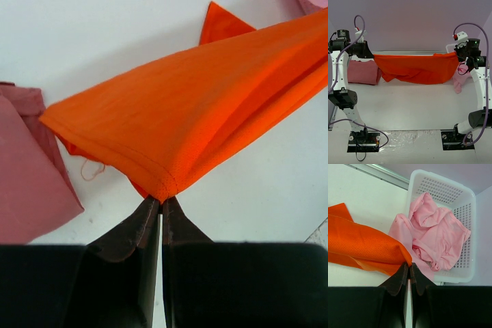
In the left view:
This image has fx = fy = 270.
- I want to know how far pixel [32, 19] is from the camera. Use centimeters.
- I'd estimate 40.8 centimeters.
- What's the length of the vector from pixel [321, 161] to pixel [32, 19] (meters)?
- About 0.658 meters, straight-line.
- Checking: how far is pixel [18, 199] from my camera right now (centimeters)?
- It's roughly 34.2 centimeters from the lens.
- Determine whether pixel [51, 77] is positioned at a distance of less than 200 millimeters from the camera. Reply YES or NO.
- NO
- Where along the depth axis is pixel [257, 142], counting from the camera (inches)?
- Roughly 22.1 inches from the viewpoint.
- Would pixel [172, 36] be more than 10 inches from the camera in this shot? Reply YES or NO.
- YES
